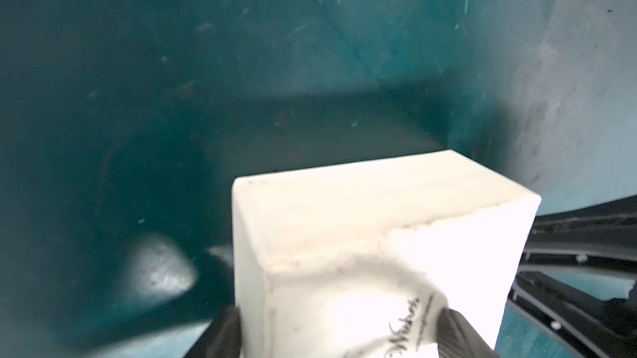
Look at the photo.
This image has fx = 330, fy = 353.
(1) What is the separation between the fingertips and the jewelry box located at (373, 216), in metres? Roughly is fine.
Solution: 0.04
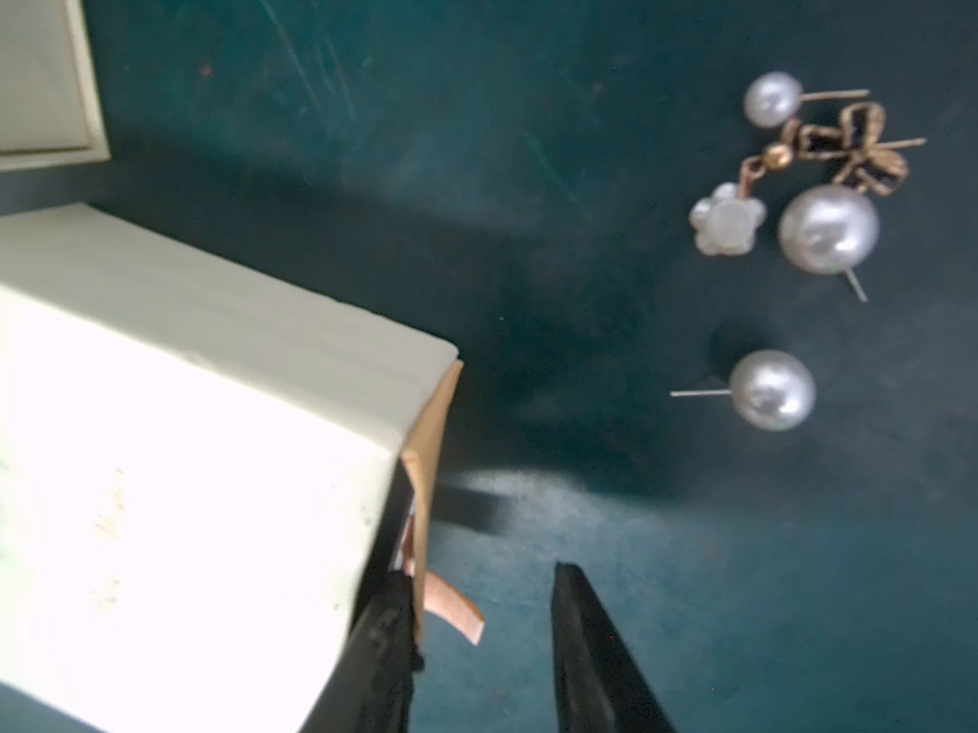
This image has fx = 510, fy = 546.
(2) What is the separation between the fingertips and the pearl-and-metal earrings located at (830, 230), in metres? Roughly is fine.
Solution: 0.09
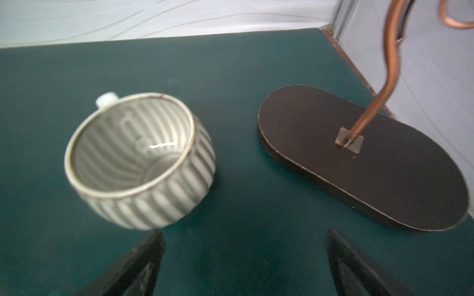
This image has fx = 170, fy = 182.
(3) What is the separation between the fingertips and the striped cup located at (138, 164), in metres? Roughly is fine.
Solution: 0.13
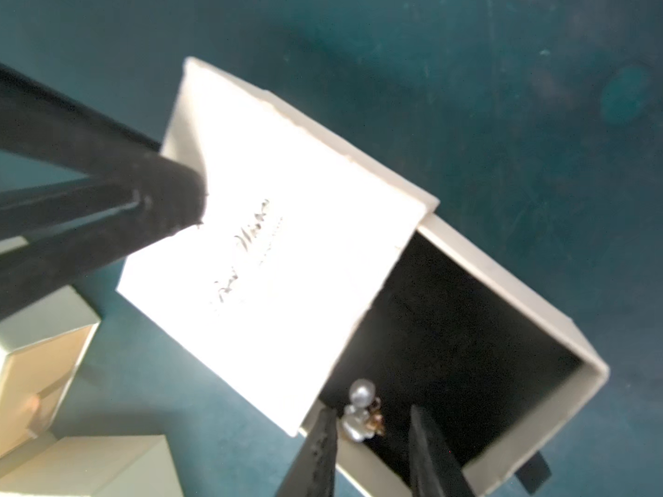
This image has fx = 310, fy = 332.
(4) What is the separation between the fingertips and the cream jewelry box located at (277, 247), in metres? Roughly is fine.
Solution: 0.06
